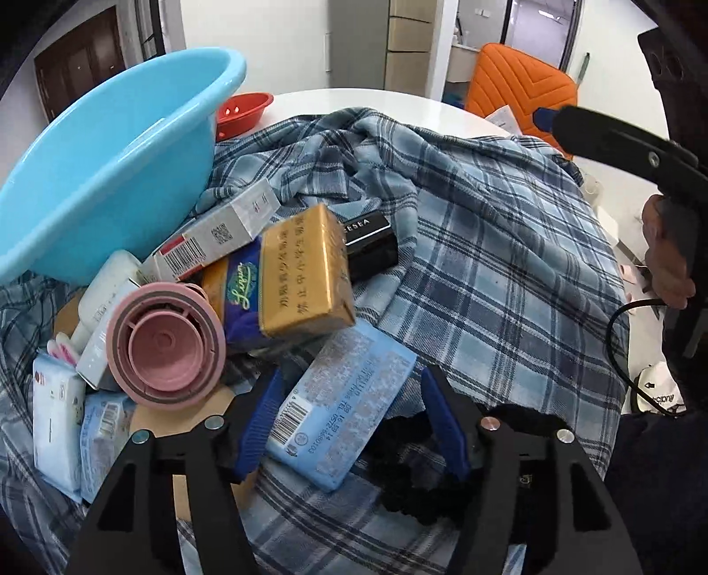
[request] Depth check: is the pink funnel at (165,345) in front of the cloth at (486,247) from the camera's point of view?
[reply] Yep
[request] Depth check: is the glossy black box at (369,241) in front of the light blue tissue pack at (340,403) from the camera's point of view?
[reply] Nope
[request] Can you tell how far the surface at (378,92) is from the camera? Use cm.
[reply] 42.5
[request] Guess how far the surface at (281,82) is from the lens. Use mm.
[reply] 1269
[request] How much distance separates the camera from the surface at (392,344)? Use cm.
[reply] 12.6
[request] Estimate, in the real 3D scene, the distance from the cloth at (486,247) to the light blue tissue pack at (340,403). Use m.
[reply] 0.161
